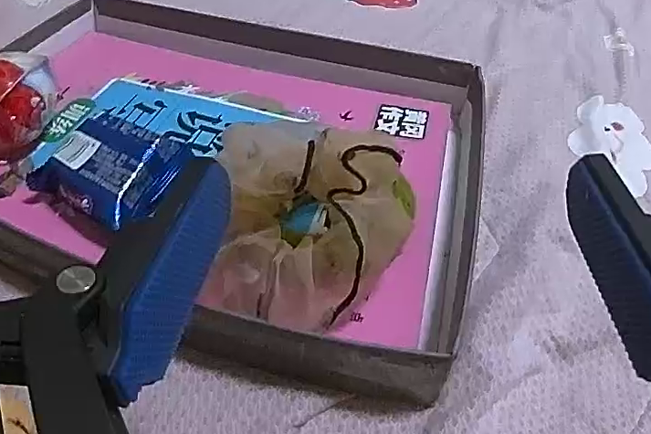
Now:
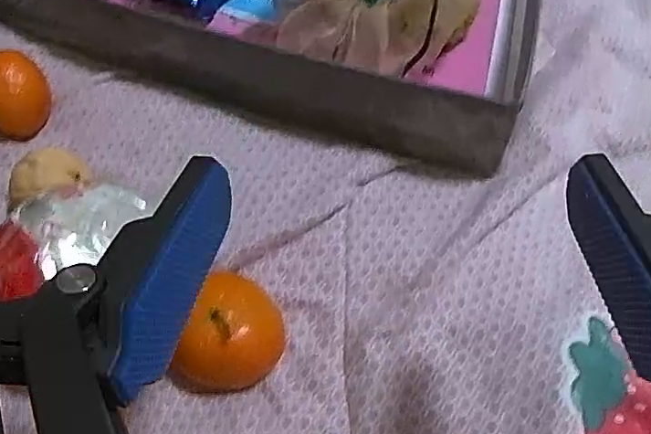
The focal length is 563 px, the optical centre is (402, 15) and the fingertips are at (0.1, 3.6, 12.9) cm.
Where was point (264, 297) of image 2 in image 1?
out of view
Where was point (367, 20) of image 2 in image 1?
[291, 263]
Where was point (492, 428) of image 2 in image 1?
out of view
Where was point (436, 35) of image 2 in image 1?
[365, 275]
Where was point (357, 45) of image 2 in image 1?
[282, 291]
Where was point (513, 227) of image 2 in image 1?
out of view
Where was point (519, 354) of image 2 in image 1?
out of view
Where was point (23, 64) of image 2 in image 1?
out of view
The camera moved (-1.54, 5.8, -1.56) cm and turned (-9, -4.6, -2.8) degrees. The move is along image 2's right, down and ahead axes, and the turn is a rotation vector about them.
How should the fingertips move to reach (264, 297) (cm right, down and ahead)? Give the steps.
Match in image 1: out of view, so can't triangulate
Estimated depth ~ 14.7 cm
Right of the camera ~ -4.1 cm
Down from the camera ~ 8.3 cm
From the fingertips = (right, down, depth) - fingertips = (-4.1, 8.3, 14.7) - (0.1, 3.6, 12.9) = (-4.2, 4.7, 1.8) cm
Between the fingers? no
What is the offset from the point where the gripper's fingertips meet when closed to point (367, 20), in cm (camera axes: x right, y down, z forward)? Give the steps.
Match in image 1: (291, 263)
Lens distortion: too large to triangulate
Estimated depth ~ 22.2 cm
Right of the camera = (x - centre x) * depth / focal length = (367 - 402) * 22.2 / 563 = -1.4 cm
Down from the camera = (y - centre y) * depth / focal length = (20 - 15) * 22.2 / 563 = 0.2 cm
From the fingertips = (right, down, depth) - fingertips = (-1.4, 0.2, 22.2) - (0.1, 3.6, 12.9) = (-1.5, -3.4, 9.3) cm
Between the fingers? no
